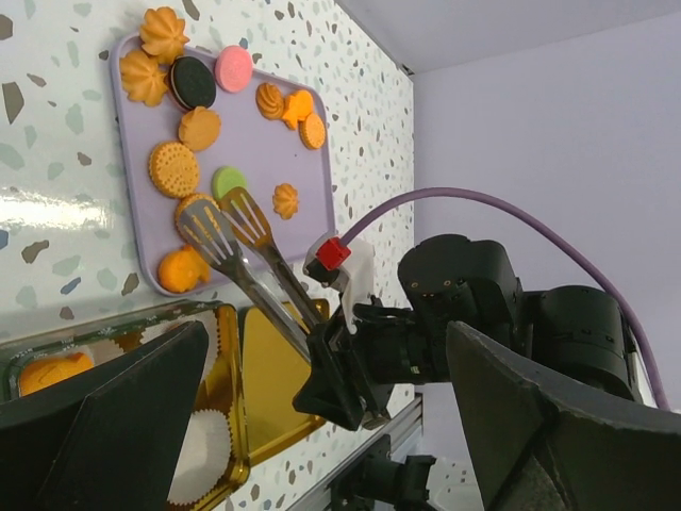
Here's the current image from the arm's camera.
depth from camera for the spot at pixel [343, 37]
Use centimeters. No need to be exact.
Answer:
About 64 centimetres
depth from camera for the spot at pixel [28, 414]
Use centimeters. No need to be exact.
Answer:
About 7 centimetres
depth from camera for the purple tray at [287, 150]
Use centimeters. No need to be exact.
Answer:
About 52 centimetres
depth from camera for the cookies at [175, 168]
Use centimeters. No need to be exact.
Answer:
About 36 centimetres
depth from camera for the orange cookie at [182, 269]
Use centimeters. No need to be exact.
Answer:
About 36 centimetres
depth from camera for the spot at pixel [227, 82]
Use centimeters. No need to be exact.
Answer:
About 41 centimetres
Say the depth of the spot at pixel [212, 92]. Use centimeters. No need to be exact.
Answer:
About 38 centimetres
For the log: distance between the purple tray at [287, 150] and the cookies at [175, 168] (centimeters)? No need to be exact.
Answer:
About 18 centimetres
